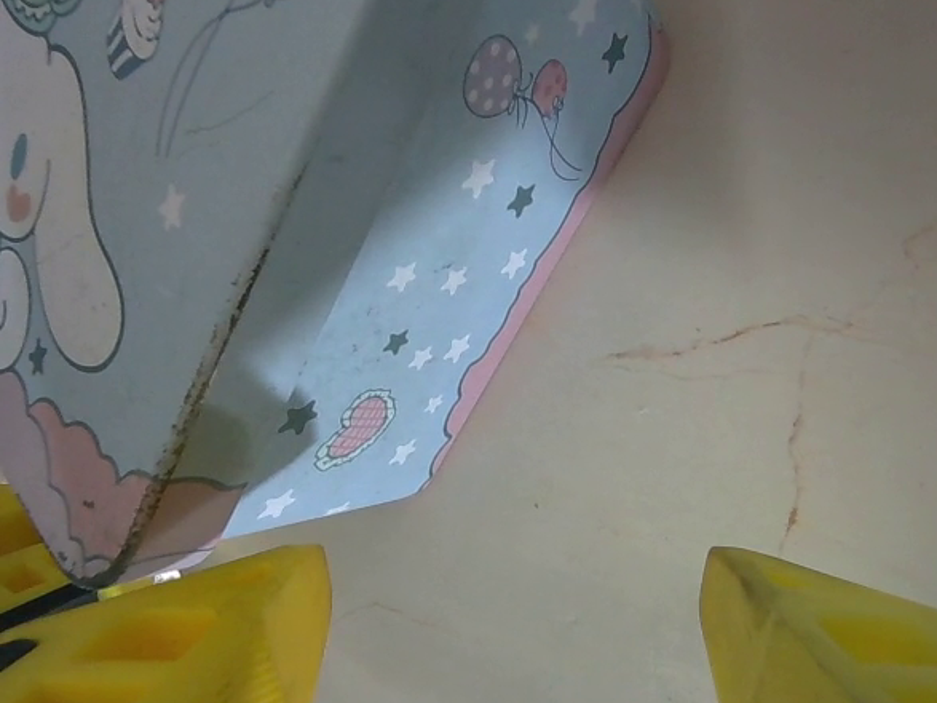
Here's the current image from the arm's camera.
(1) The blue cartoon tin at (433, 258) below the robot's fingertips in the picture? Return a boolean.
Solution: false
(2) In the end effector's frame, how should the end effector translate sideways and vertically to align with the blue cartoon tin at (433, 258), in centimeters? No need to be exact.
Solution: 1 cm left, then 4 cm up
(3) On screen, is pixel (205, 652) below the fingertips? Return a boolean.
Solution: true
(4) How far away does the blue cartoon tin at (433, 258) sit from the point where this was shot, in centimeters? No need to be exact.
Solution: 10 cm
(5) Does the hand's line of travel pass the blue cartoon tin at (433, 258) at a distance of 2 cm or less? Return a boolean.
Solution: false
